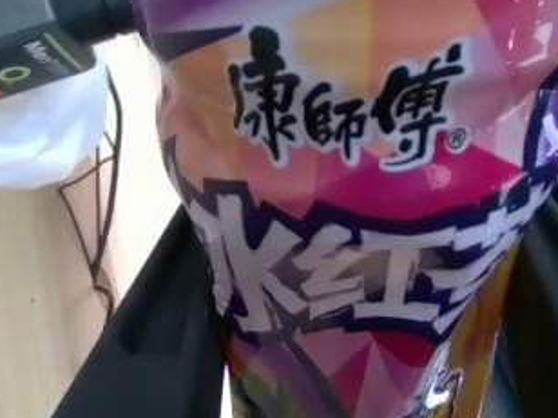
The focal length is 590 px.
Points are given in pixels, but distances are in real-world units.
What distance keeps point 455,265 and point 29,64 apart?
0.28 m

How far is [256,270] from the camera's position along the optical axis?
0.08 metres

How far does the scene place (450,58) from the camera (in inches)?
2.37

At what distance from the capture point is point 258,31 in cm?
6.1

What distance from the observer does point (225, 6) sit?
0.201ft

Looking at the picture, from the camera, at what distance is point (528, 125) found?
6.7 centimetres

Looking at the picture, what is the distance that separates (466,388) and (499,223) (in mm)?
39

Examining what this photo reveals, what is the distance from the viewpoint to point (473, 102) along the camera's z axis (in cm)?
6.4

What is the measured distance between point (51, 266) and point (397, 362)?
15.91 inches

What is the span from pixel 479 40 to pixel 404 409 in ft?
0.20

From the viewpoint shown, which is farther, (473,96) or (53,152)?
(53,152)

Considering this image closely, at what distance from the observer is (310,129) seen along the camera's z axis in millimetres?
66

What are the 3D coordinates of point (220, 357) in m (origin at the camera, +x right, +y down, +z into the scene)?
(-0.009, 0.024, 0.096)

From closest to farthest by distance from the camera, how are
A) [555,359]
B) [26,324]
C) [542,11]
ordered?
[542,11]
[555,359]
[26,324]

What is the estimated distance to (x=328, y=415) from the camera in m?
0.10

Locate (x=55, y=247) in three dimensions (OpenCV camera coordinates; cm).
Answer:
(-17.0, 2.9, 46.8)

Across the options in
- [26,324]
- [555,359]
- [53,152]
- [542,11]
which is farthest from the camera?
[26,324]

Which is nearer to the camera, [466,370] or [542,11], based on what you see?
[542,11]

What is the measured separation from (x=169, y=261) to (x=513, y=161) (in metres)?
0.06

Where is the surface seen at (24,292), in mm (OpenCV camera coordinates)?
(-162, 54, 394)

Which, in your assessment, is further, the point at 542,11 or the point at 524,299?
the point at 524,299

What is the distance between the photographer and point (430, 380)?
0.305 ft
